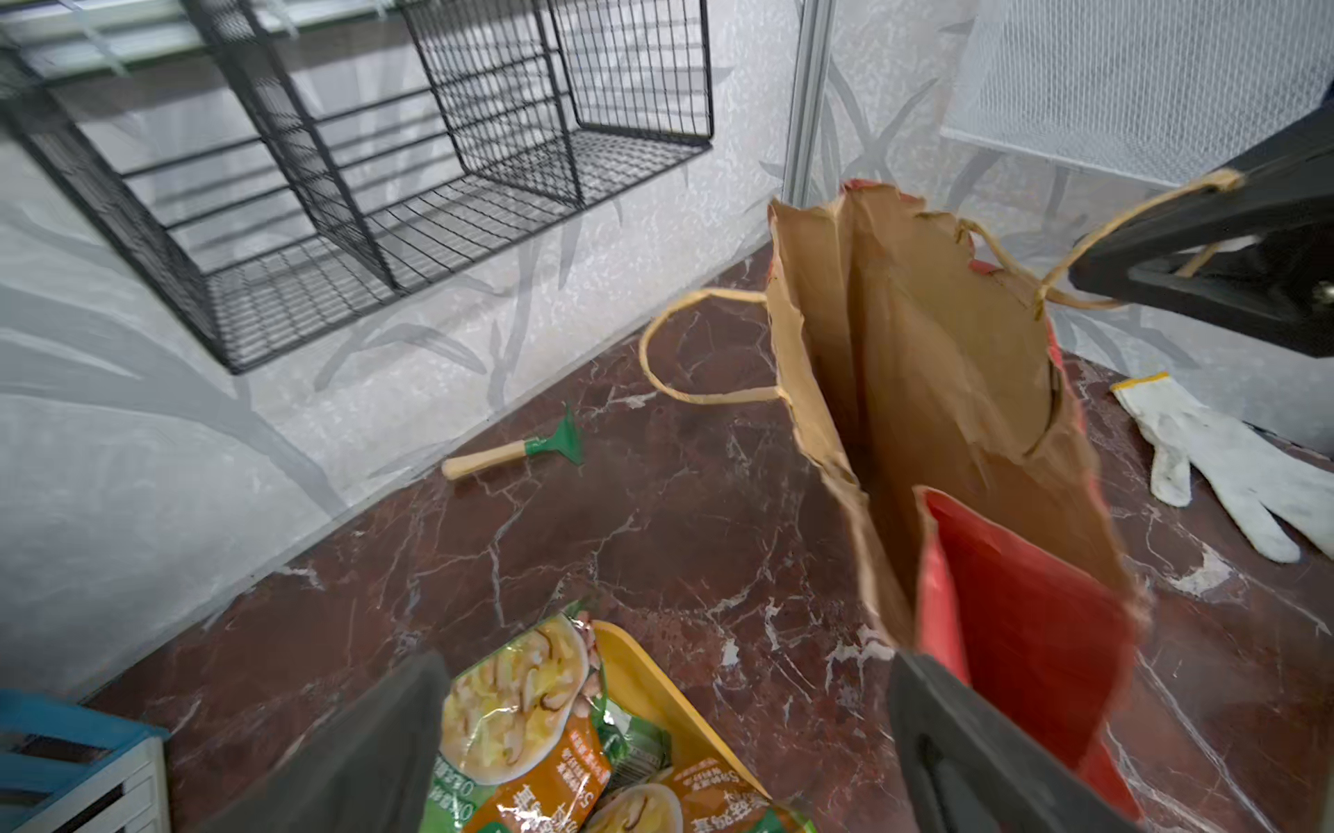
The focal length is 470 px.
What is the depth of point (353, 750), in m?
0.070
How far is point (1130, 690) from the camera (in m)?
0.359
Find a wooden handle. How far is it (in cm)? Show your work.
Pixel: (456, 466)
Edges: (442, 471), (525, 450)
Size in the image = sqrt((525 - 442)^2 + (471 - 450)^2) = 86 px
Actual size: about 8.9 cm
Depth = focal length * actual size / size in the image = 470 * 8.9 / 86 = 48.6 cm
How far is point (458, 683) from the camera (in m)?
0.286
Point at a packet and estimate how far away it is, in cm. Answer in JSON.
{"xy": [697, 800], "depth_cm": 26.1}
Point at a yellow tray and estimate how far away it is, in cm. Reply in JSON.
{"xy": [641, 686], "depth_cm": 35.5}
